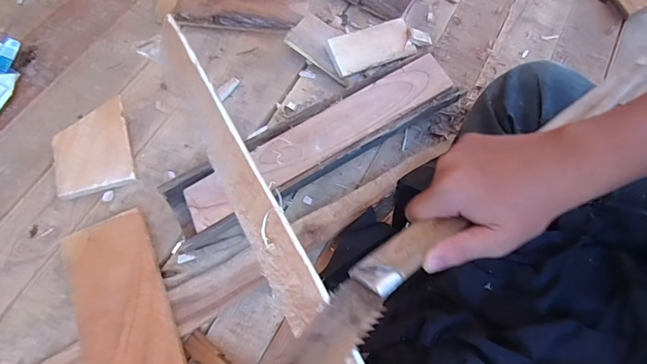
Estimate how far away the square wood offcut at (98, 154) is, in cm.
57.7
